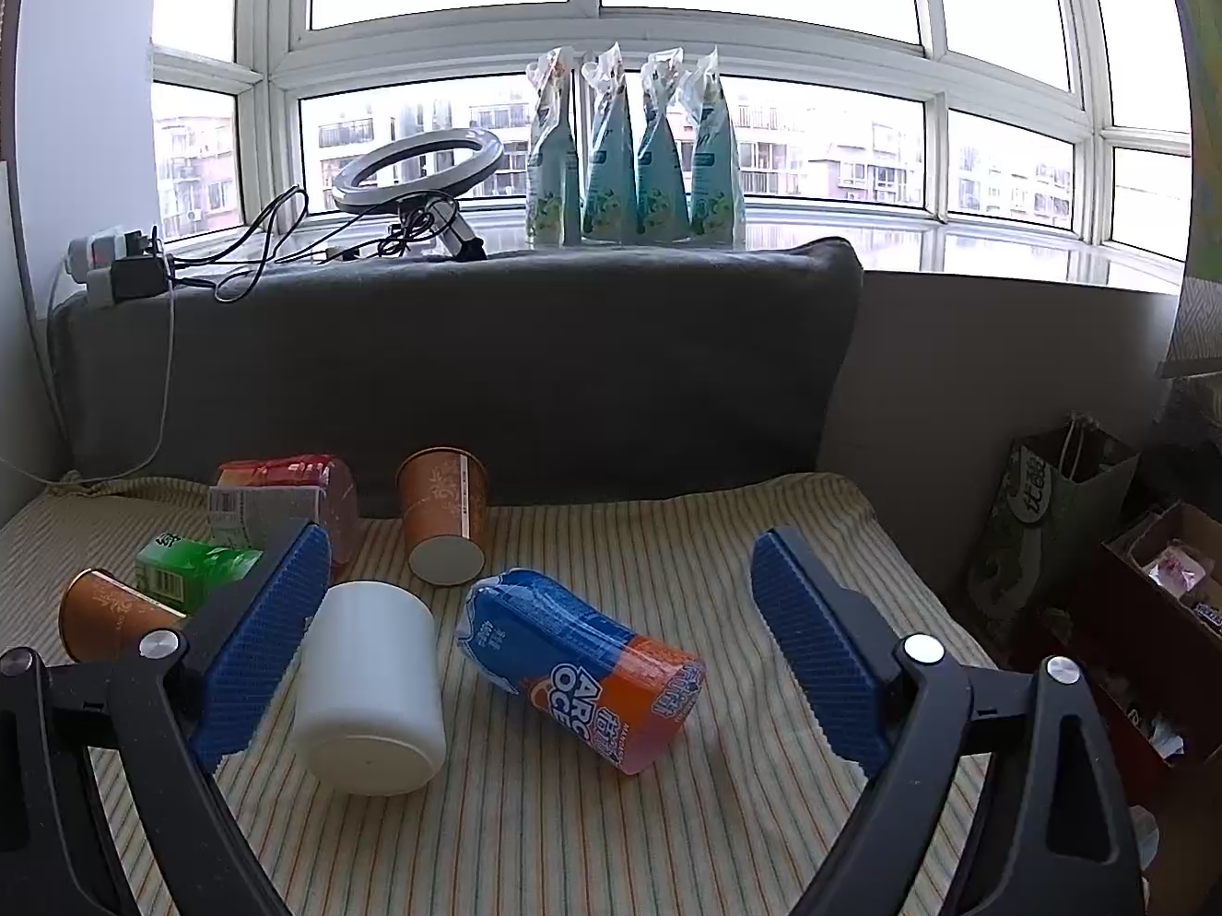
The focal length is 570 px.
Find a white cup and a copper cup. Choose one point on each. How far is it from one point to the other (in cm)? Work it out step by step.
White cup: at (370, 716), depth ~ 20.0 cm
Copper cup: at (441, 483), depth ~ 39.4 cm
Difference in the image plane ~ 6.6 cm
Depth difference = 39.4 - 20.0 = 19.4 cm
Straight-line distance = sqrt(difference in the image plane**2 + depth difference**2) = sqrt(6.6**2 + 19.4**2) = 20.5 cm
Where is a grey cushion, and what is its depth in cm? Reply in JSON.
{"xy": [595, 375], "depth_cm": 47.3}
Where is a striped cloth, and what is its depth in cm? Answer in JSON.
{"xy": [569, 837], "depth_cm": 19.2}
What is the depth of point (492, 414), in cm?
48.1
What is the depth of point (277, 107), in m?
1.098
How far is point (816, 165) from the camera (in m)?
1.176
